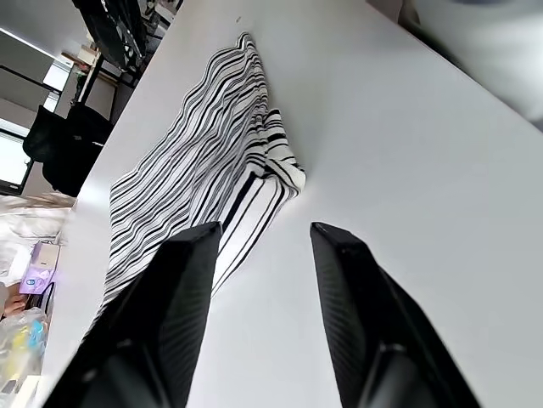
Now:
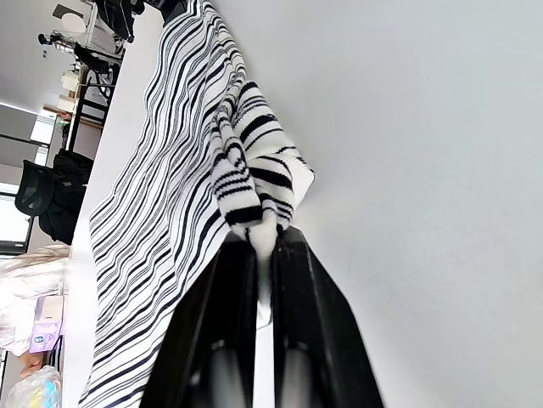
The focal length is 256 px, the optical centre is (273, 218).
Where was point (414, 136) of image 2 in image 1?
[372, 195]
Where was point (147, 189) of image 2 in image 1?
[171, 170]
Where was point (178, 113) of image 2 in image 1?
[211, 116]
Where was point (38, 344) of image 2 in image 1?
[29, 286]
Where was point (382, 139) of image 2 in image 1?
[353, 191]
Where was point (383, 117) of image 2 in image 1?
[357, 177]
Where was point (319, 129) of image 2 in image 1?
[315, 173]
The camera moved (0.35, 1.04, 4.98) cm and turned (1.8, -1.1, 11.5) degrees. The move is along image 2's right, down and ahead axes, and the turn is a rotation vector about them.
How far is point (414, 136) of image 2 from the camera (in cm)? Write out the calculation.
Same point in image 1: (372, 195)
Lens distortion: small
With the camera's turn undone = (372, 195) rotated by (-1.8, 1.1, -11.5) degrees = (371, 183)
Disparity in y = 183 - 136 = 47 px
Pixels from centre = 183 - 218 = -35 px
Depth = (focal length × move down - pixels from centre × move ahead) / disparity = (256 × 1.04 - (-35) × 4.98) / 47 = (266.24 - (-174.3)) / 47 = 440.54 / 47 = 9.4 cm
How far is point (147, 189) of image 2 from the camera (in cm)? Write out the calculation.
Same point in image 1: (171, 170)
Lens distortion: small
With the camera's turn undone = (171, 170) rotated by (-1.8, 1.1, -11.5) degrees = (170, 199)
Disparity in x = 170 - 147 = 23 px
Pixels from centre = 170 - 273 = -103 px
Depth = (focal length × move right - pixels from centre × move ahead) / disparity = (256 × 0.35 - (-103) × 4.98) / 23 = (89.6 - (-512.94)) / 23 = 602.54 / 23 = 26.2 cm
